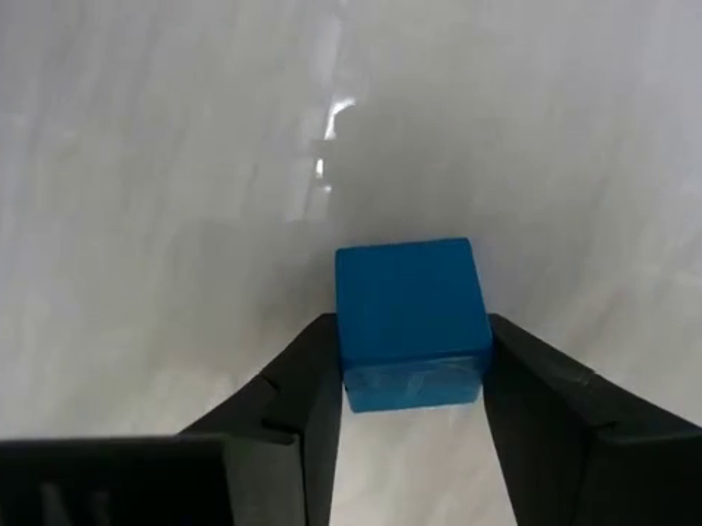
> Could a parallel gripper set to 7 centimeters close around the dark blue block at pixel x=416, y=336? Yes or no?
yes
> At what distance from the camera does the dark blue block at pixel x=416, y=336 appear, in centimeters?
Roughly 9.5 centimeters from the viewpoint.
